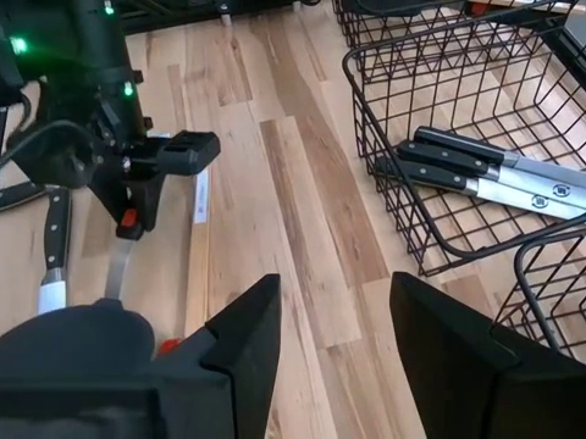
the surface at <26, 307> depth from viewpoint:
39.2 centimeters.
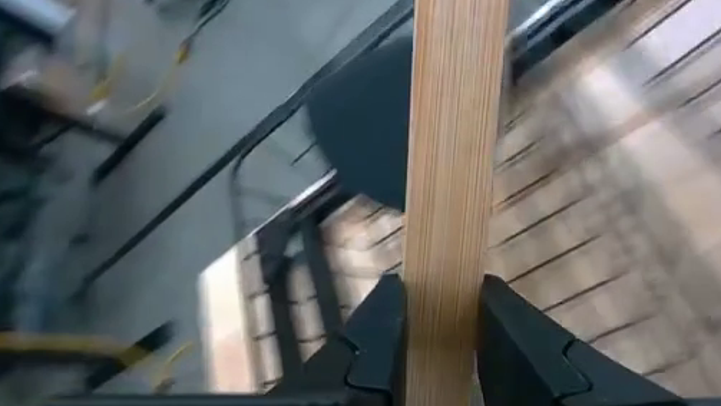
the surface at <437, 159> depth from viewpoint:
9.2 centimeters.
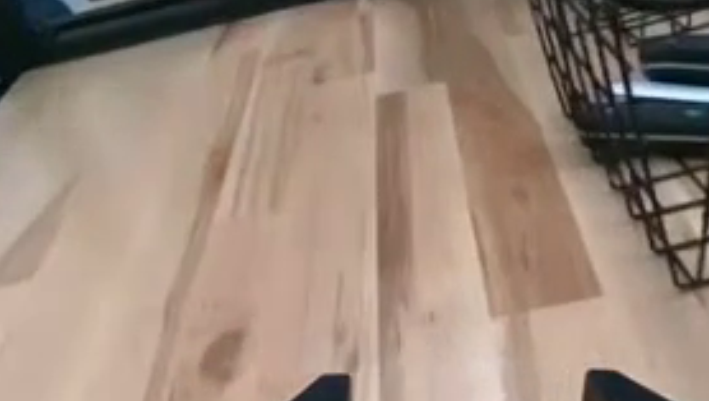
the surface at <490, 228> depth from viewpoint:
36.5 centimeters.
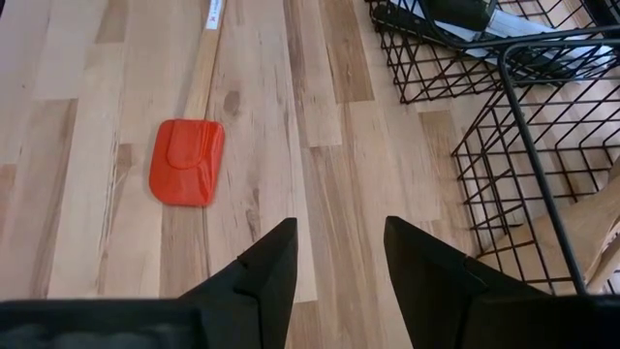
the surface at <330, 51> depth from viewpoint:
36.4 centimeters.
